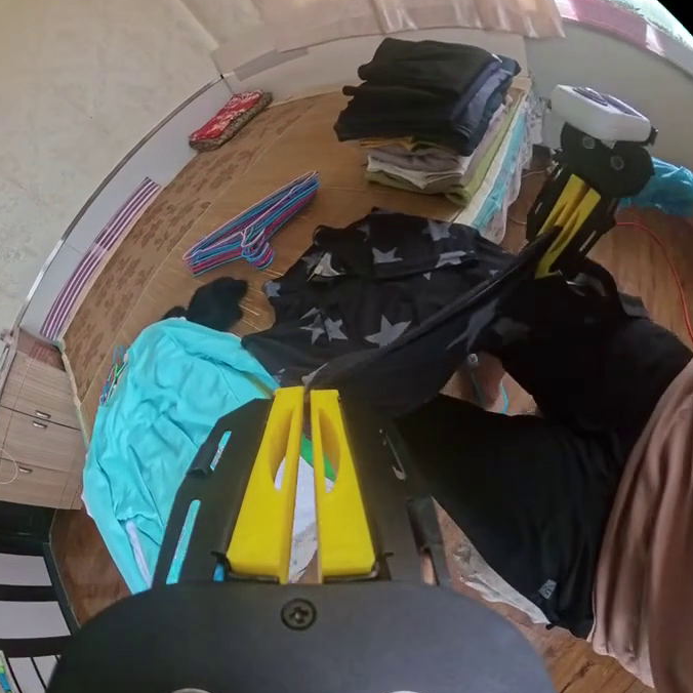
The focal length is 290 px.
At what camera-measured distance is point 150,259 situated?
1.177 m

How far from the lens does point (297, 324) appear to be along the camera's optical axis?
0.607 meters

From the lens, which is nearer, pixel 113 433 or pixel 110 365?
pixel 113 433

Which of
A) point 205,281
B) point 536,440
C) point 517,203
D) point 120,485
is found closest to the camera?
point 536,440

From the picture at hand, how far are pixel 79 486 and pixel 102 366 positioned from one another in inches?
52.97

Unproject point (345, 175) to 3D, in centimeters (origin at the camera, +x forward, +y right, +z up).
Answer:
(86.5, 1.1, 55.2)

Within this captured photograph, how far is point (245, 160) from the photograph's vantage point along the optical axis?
4.132 ft

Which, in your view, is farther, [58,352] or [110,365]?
[58,352]

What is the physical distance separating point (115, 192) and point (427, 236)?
6.733 ft

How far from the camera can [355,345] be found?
53.5 cm

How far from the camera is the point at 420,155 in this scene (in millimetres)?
617

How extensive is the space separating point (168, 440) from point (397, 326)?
541 mm

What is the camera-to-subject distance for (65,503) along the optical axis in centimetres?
130.2

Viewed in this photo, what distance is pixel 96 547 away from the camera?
1.203m

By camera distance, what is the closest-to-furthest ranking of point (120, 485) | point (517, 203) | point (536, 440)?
point (536, 440), point (120, 485), point (517, 203)

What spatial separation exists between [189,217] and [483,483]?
148.7 cm

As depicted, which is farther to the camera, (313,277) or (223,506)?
(313,277)

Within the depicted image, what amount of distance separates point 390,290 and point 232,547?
0.554 metres

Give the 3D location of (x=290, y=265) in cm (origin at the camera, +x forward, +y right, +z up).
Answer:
(74.3, -14.2, 21.6)

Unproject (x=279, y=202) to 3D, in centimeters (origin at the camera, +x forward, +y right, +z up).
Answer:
(75.3, -17.6, 40.7)

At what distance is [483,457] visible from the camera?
1.186 ft

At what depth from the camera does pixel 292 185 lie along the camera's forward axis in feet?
2.600

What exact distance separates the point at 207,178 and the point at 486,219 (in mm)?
1431
